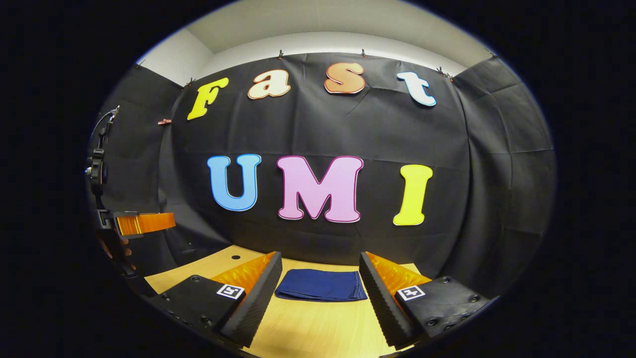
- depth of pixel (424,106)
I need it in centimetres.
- 57.4 cm
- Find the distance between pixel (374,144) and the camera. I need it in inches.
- 25.1 in
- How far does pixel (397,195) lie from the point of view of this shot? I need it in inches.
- 25.2 in
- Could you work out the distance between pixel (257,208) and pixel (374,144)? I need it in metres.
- 0.654 m
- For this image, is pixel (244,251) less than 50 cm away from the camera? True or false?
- false
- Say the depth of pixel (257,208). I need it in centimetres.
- 76.0 cm
